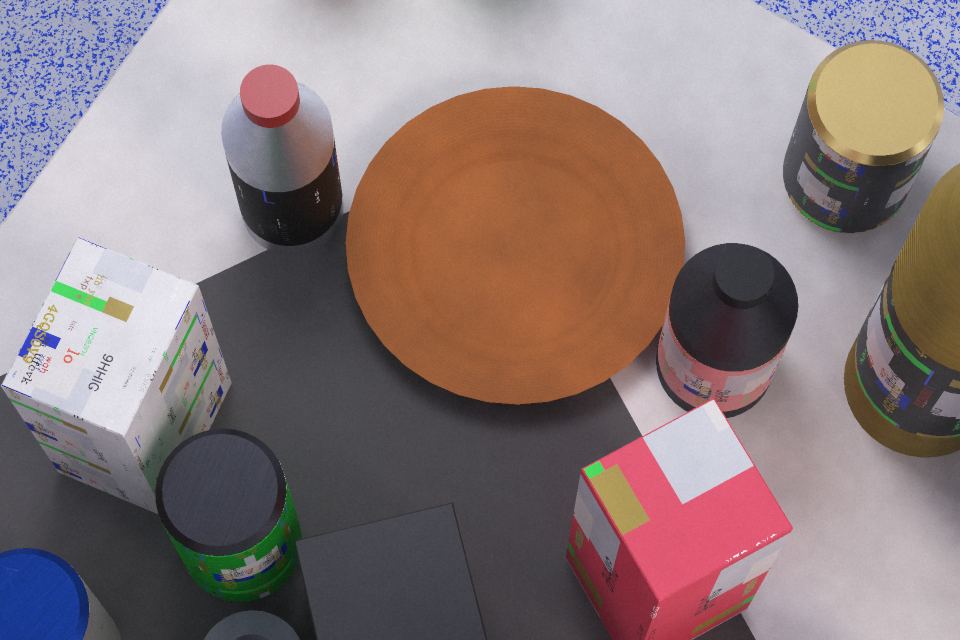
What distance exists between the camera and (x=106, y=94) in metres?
1.346

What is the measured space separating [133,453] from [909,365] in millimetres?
395

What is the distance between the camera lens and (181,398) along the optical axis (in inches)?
46.77

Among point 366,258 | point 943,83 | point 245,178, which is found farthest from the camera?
point 943,83

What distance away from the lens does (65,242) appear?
1316 mm

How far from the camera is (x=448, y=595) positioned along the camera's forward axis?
1154 millimetres

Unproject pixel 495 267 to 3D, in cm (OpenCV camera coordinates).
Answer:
(0.9, -3.0, 130.7)

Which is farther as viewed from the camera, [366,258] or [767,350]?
[366,258]

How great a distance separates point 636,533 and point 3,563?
317 millimetres

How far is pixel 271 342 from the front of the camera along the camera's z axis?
129.6cm

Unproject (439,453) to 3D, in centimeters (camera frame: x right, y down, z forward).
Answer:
(-2.3, 7.5, 127.5)

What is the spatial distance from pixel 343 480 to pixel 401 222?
0.506ft

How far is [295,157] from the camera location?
47.18 inches

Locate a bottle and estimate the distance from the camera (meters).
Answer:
(283, 162), 1.198 meters

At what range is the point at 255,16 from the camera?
136.2cm

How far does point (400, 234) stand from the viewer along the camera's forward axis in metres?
1.308

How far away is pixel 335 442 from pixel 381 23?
0.856 feet

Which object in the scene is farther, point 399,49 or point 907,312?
point 399,49
